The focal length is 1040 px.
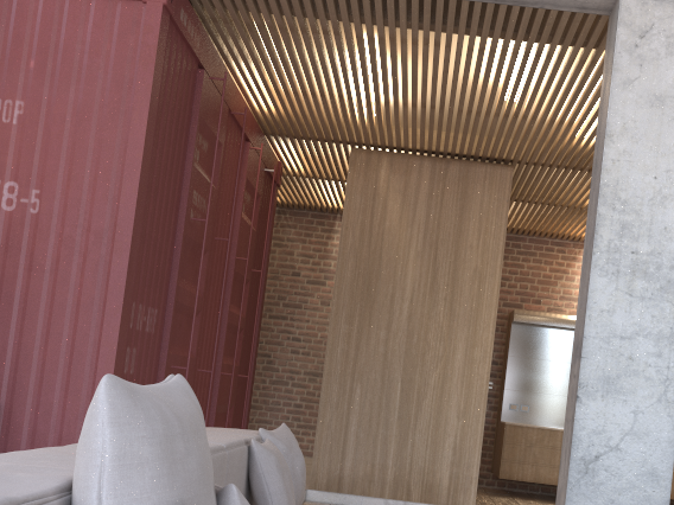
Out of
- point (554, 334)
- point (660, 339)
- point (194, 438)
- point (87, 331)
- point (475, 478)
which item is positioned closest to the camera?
point (194, 438)

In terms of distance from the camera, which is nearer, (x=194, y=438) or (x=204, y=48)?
(x=194, y=438)

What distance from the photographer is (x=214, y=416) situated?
27.6 feet

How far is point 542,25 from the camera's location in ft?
21.1

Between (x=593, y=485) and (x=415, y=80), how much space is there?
3422mm

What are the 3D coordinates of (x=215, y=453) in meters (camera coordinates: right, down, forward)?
(-0.35, 0.59, 3.01)

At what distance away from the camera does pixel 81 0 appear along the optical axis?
5871 mm

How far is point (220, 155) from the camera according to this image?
7.62 m

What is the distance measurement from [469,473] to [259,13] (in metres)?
4.49

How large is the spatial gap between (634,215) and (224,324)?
4.07 m

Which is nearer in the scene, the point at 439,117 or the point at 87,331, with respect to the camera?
the point at 87,331

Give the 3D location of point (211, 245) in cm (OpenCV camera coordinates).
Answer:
(-93, -4, 785)

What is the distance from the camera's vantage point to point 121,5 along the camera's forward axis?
5.85m

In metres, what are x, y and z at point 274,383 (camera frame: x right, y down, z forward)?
(-0.79, 1.68, 13.25)

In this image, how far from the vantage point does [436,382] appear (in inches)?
361

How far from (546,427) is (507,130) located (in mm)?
4579

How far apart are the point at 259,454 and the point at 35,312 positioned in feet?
8.28

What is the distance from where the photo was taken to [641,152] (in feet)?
17.7

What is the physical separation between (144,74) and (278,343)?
25.7 feet

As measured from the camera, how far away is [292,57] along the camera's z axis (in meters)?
7.37

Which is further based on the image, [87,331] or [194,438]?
[87,331]

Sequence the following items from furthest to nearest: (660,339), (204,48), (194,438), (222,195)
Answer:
(222,195) > (204,48) > (660,339) > (194,438)

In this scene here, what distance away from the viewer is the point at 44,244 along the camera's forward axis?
569 cm
